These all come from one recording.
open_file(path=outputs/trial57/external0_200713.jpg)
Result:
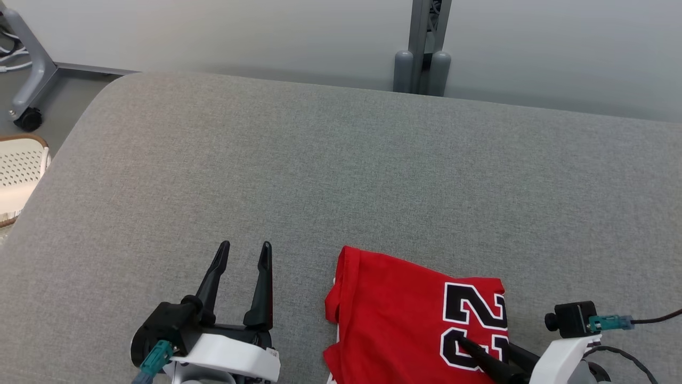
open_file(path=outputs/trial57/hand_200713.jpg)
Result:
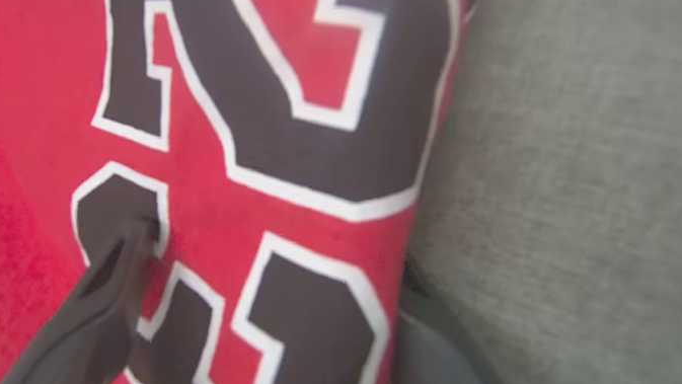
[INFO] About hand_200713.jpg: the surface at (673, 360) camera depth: 7cm.
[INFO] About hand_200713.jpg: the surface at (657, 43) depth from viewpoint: 8cm.
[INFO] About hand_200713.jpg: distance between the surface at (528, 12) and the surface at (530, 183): 3cm.
